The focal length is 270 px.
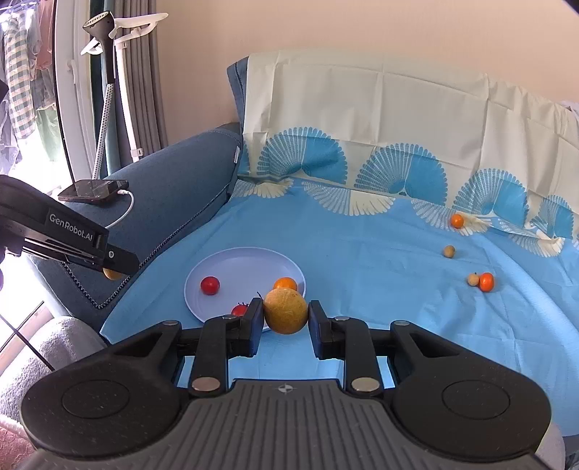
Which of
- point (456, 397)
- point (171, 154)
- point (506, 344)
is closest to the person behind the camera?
point (456, 397)

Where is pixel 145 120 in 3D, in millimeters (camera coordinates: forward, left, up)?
(894, 562, 486)

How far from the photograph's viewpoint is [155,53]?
32.04 inches

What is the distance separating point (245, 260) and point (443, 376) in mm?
450

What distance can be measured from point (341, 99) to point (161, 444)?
75.5 cm

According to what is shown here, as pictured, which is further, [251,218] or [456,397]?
[251,218]

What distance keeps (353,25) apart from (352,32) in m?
0.025

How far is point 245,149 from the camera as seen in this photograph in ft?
2.438

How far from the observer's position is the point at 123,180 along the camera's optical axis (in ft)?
1.357

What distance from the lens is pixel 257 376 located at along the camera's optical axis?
12.32 inches

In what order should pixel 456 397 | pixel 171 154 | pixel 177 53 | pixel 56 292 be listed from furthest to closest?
pixel 177 53 > pixel 171 154 > pixel 56 292 > pixel 456 397

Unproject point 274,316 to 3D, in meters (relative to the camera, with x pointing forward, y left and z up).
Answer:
(0.127, 0.006, -0.035)

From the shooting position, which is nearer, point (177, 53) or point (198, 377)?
point (198, 377)

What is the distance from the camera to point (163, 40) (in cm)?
79.3

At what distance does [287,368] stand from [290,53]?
0.764 meters

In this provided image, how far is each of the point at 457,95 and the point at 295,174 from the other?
1.702ft

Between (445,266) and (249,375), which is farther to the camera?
(445,266)

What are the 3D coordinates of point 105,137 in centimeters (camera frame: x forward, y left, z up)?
(67.5, 57.8, 33.6)

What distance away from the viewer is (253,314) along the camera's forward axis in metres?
0.112

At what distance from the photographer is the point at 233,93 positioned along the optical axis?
748 millimetres

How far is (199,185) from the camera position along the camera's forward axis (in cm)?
59.4

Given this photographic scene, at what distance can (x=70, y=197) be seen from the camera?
0.369 metres

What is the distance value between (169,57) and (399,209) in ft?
3.398
